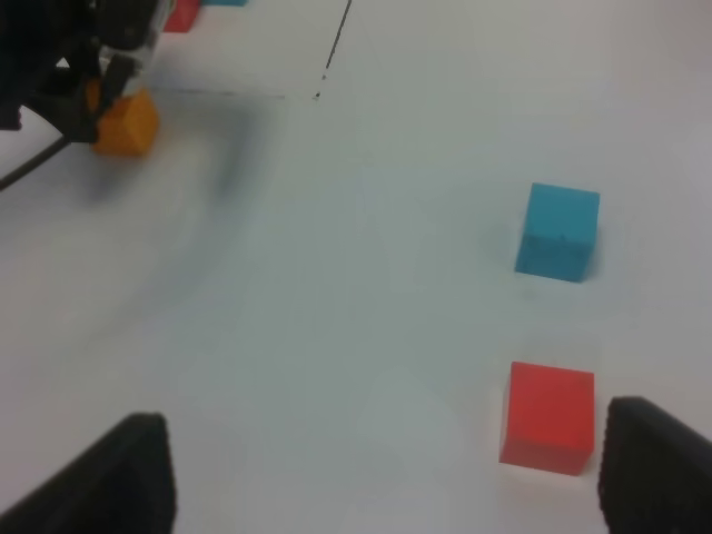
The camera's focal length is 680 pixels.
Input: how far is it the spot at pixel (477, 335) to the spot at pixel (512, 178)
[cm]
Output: The distance is about 12.8 centimeters.
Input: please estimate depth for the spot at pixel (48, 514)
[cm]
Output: It's about 8.5 centimeters away.
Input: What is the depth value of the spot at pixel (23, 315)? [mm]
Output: The depth is 410 millimeters.
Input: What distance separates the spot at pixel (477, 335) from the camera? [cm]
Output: That's 39.1 centimeters.
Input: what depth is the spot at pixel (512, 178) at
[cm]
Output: The depth is 46.2 centimeters.
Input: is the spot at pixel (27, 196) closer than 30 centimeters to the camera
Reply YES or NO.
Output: NO.
